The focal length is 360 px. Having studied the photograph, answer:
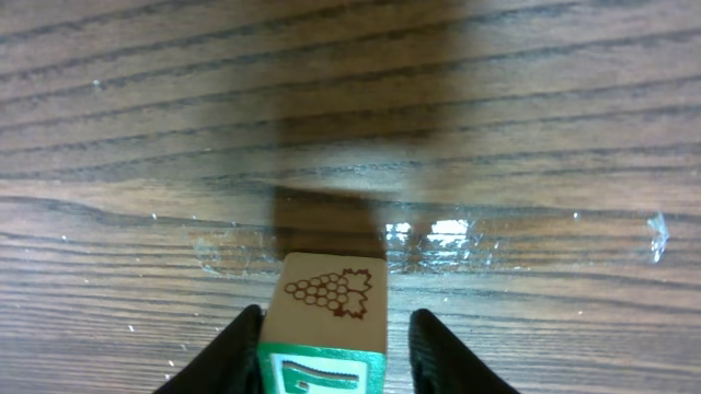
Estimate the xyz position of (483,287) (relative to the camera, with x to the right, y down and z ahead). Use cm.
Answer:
(4.1, 2.7, 10.6)

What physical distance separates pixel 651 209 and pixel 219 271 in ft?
0.397

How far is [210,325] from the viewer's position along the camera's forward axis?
127 millimetres

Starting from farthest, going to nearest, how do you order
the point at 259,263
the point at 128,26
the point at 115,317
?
the point at 115,317 → the point at 259,263 → the point at 128,26

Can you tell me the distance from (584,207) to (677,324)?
57 millimetres

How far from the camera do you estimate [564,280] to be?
10.2 centimetres

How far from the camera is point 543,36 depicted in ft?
0.231

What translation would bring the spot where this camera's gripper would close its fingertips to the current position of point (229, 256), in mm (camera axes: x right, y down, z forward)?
(-36, -16, 14)

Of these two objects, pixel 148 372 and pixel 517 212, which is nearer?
pixel 517 212

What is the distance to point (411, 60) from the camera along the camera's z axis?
75 millimetres

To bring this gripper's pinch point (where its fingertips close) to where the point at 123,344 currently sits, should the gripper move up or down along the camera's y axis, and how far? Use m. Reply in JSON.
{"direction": "down", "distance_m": 0.024}

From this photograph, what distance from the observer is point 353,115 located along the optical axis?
8.2 cm

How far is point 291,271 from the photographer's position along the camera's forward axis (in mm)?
97

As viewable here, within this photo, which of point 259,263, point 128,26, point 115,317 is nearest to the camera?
point 128,26

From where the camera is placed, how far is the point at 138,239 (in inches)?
4.29

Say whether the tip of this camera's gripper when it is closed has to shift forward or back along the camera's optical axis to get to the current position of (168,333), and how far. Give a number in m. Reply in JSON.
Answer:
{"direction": "forward", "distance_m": 0.037}

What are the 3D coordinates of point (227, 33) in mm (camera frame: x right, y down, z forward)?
(-26, -35, 76)

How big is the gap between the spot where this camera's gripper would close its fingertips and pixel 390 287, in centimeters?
2.1

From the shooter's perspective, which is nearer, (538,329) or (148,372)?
(538,329)

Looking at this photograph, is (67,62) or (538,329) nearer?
(67,62)

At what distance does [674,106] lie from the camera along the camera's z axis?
75 mm

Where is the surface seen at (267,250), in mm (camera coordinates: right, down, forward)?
(-24, 16, 106)

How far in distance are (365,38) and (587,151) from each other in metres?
0.057

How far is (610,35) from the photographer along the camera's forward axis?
6.9 centimetres

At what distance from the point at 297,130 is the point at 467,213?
0.049 metres

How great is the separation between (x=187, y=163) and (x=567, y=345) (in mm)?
130

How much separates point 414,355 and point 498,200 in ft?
0.148
